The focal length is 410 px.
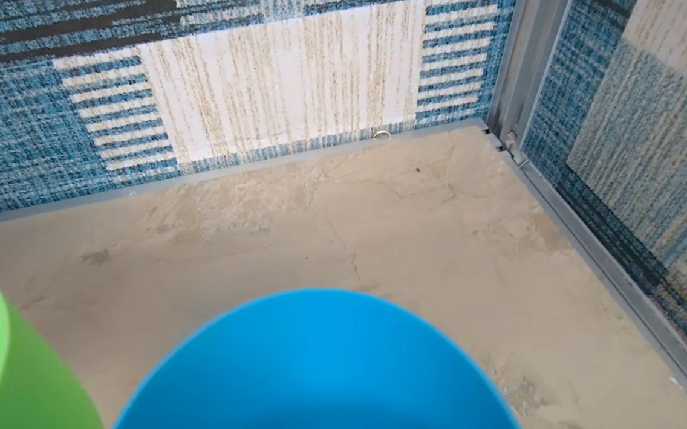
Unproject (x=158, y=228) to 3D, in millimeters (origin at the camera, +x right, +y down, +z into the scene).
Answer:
(-162, 12, 348)

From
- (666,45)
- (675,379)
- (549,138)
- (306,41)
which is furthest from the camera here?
(549,138)

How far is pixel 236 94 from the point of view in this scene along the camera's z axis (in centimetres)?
39.9

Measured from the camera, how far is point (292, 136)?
43.8cm

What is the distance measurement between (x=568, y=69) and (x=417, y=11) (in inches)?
5.73

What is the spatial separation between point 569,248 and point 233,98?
1.037ft

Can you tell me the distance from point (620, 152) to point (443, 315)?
0.205 metres

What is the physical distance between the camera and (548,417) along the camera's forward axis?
23.4cm

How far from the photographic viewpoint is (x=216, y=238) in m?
0.339

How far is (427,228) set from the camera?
34.1 centimetres

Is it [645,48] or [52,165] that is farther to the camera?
[52,165]

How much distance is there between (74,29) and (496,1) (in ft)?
1.198

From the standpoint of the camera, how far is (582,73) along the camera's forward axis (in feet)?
1.270

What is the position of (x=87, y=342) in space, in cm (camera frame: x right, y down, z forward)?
(-18.2, 8.5, 27.1)

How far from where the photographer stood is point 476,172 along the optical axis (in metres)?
0.388

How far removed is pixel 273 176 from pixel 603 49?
29.1cm

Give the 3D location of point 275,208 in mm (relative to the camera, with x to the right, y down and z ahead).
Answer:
(-61, -3, 362)

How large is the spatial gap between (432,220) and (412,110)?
0.153 metres

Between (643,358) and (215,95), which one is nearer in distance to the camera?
(643,358)

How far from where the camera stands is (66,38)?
0.335 m

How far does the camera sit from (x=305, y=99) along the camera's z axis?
0.419m

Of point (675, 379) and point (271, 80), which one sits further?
point (271, 80)

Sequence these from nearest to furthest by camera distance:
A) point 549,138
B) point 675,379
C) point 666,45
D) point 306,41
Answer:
point 675,379
point 666,45
point 306,41
point 549,138
